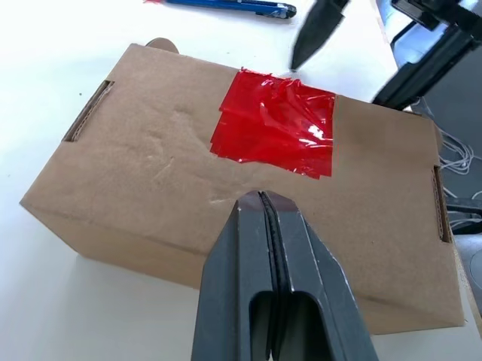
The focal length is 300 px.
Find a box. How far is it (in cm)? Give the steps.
Location: (132, 189)
Edge pixels: (64, 138), (450, 238)
Size in pixels = √((450 − 64)² + (238 − 138)²) = 399 px
Actual size ≈ 15.6 cm
Depth = focal length × actual size / size in pixels = 300 × 15.6 / 399 = 11.7 cm
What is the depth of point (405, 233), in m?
0.111
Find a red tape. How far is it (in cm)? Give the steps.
Location: (276, 120)
Edge pixels: (221, 111), (332, 134)
Size in pixels = √((332 − 221)² + (134 − 111)²) = 113 px
Actual size ≈ 5.1 cm
Depth = focal length × actual size / size in pixels = 300 × 5.1 / 113 = 13.5 cm
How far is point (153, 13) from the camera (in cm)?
27.6
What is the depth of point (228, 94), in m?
0.140
